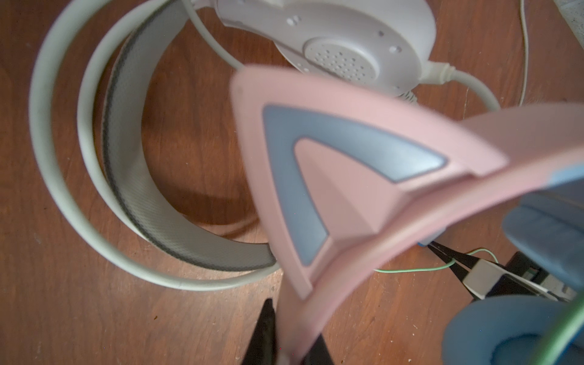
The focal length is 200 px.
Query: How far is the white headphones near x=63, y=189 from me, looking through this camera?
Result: ~107 mm.
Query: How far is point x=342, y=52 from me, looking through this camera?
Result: ~123 mm.
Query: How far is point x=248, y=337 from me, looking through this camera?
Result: ~216 mm.
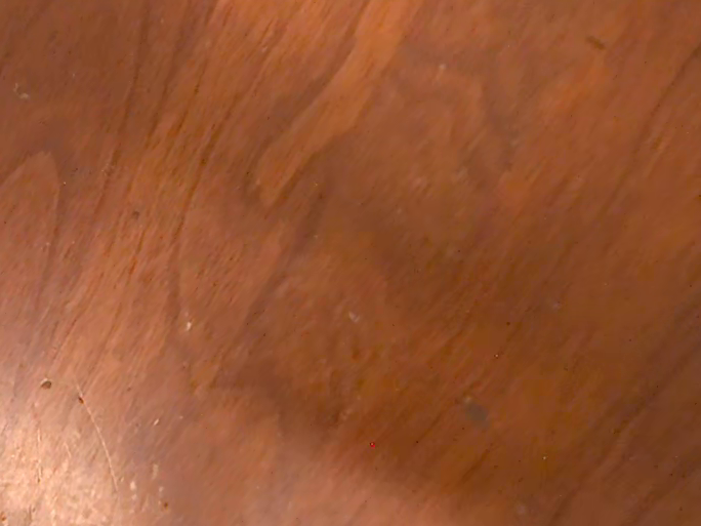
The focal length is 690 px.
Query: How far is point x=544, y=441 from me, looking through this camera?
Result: ~133 mm.
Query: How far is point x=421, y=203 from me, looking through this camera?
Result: ~133 mm.
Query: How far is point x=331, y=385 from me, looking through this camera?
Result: ~135 mm.
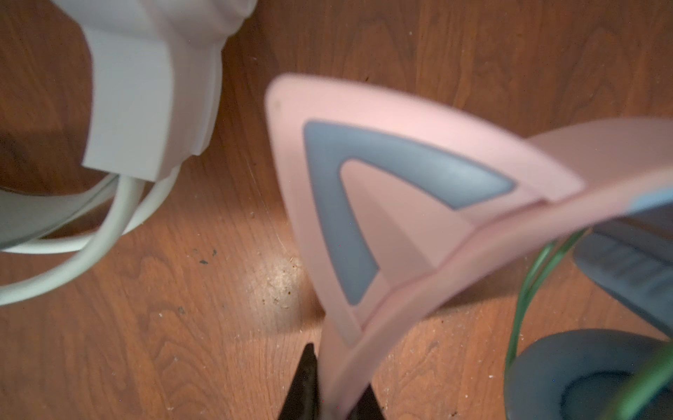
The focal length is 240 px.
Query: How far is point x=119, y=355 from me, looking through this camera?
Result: ~147 mm.
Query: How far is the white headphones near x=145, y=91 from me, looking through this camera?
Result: ~63 mm.
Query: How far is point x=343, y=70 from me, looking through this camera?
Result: ~120 mm.
